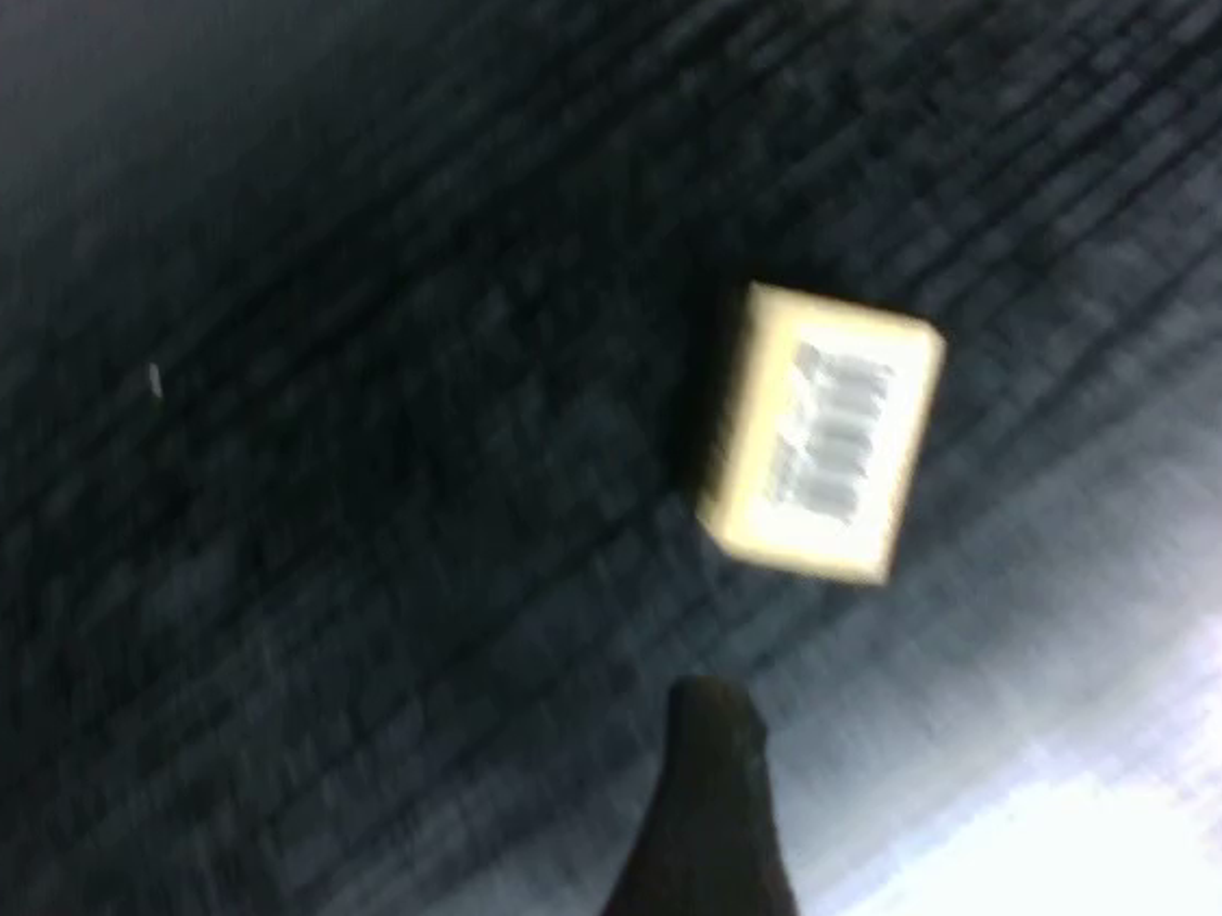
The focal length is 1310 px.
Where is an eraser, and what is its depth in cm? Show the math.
Position in the image: (825, 409)
Endpoints: (786, 567), (851, 304)
Size in the image = √((851 − 786)² + (567 − 304)²) = 271 px
Actual size ≈ 3.6 cm
Depth = focal length × actual size ÷ size in the image = 1310 × 3.6 ÷ 271 = 17.4 cm
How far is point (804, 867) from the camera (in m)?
0.189
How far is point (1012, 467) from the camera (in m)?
0.183
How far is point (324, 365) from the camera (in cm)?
17.8
